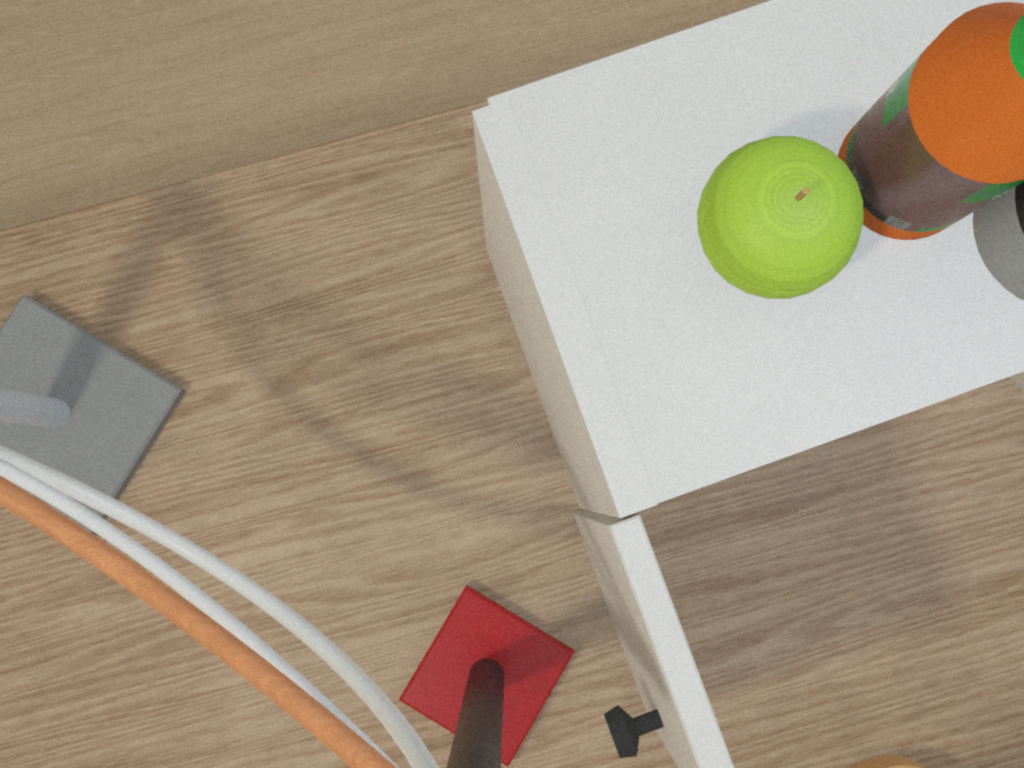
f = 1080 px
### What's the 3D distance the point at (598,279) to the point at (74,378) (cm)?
Straight line: 41.8 centimetres.

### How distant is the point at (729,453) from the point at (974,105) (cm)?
Roughly 17.1 centimetres.

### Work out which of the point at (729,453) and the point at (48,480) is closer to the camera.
The point at (729,453), I think.

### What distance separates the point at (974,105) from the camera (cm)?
It's roughly 35.8 centimetres from the lens.

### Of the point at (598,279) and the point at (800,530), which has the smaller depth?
the point at (598,279)

